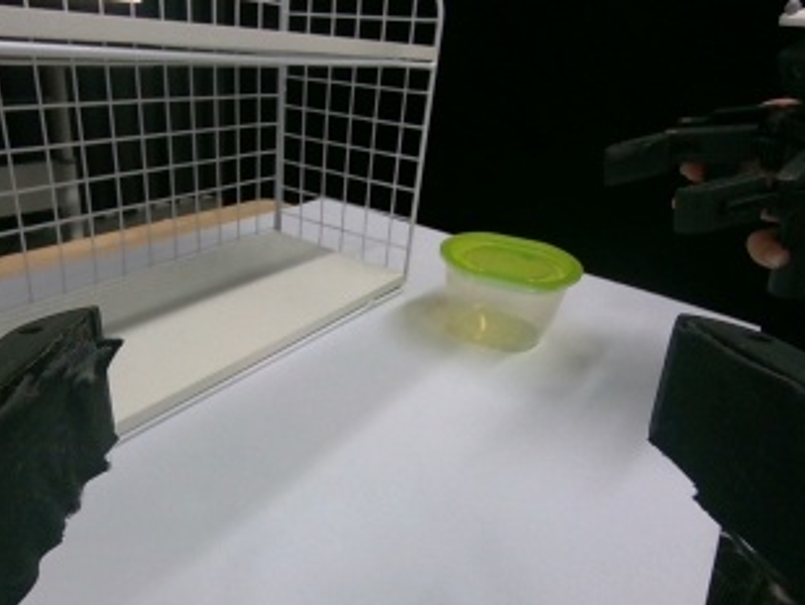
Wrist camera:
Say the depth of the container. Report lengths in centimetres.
37.6
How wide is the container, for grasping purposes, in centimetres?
7.7
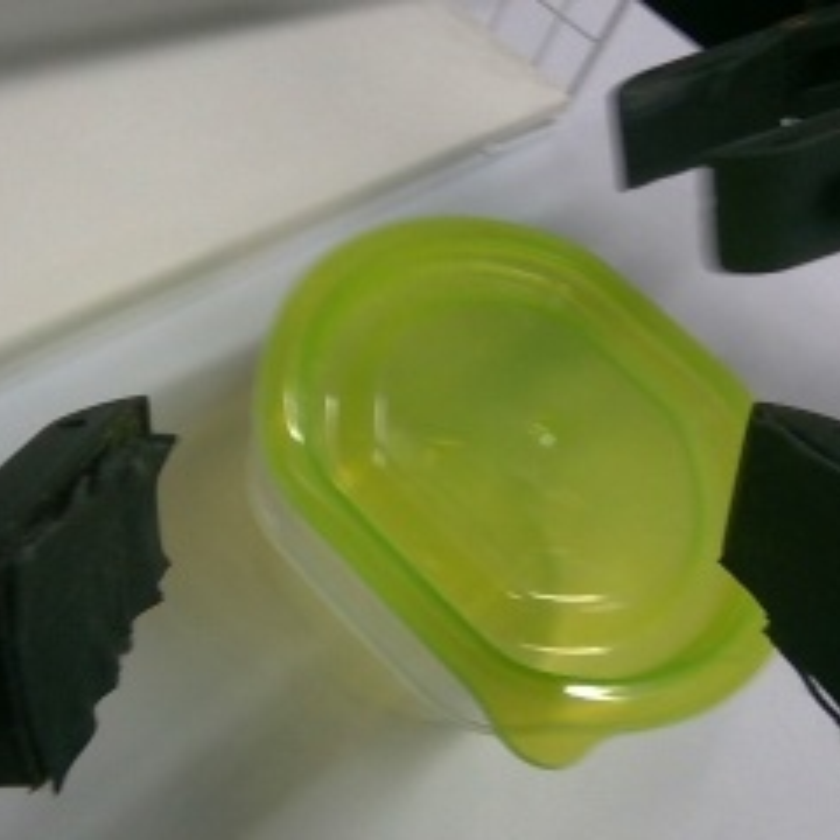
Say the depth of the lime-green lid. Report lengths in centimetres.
14.6
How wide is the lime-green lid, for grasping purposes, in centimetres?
10.1
